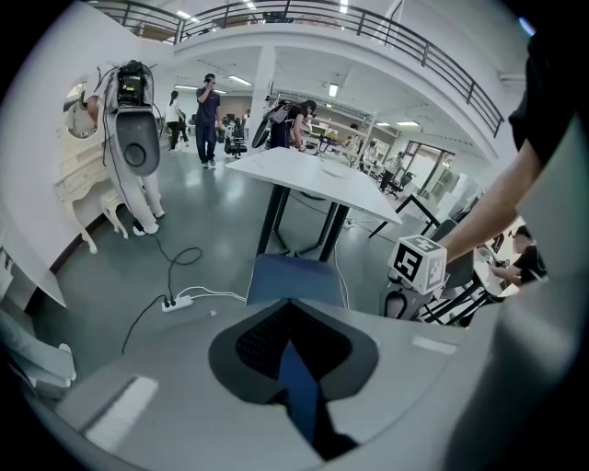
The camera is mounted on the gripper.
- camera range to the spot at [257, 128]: 92 inches
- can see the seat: yep
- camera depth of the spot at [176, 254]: 37 inches
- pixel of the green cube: no green cube visible
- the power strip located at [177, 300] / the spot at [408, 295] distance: 43 inches
